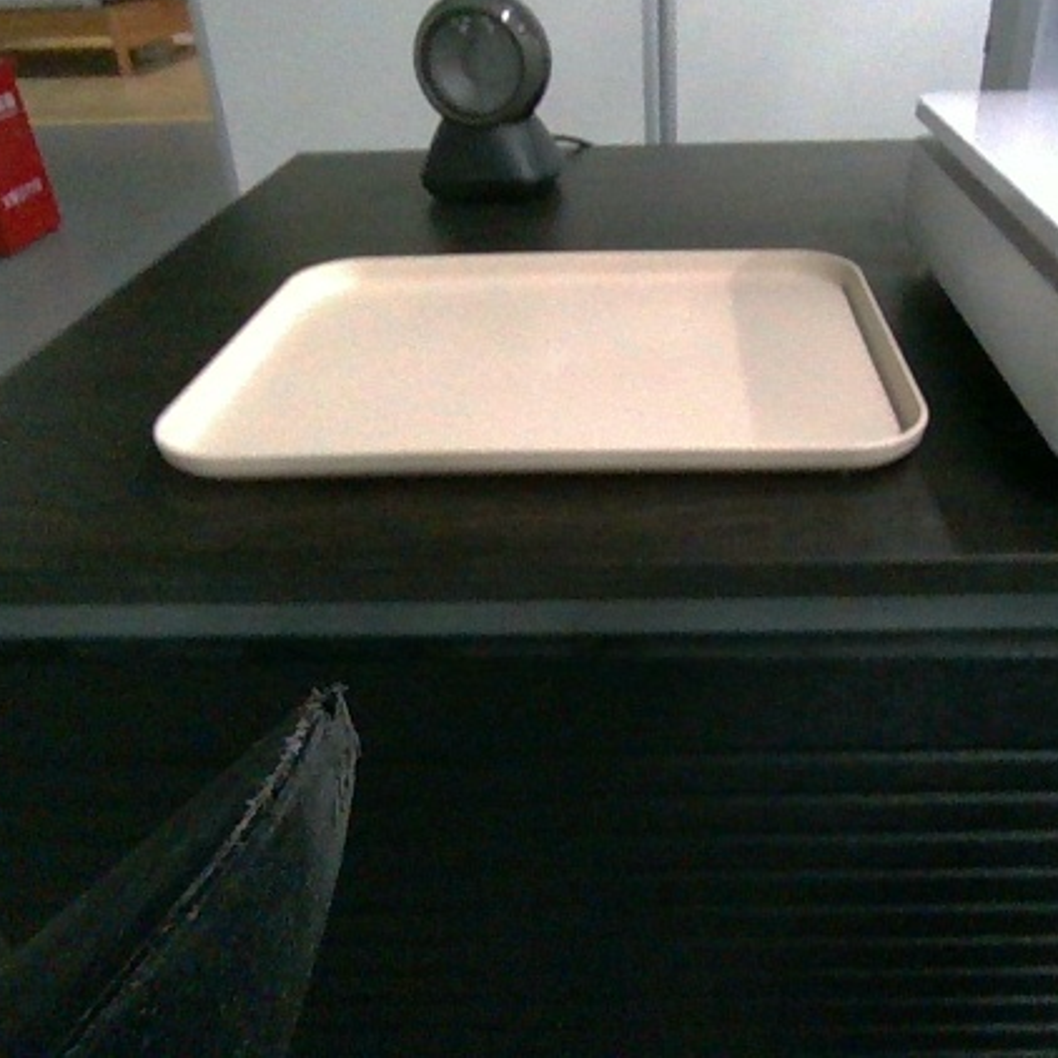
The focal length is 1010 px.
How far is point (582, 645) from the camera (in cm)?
34.6
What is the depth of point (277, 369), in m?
0.463
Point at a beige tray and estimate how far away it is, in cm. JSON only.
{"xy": [550, 362], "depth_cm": 46.6}
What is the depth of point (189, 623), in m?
0.353
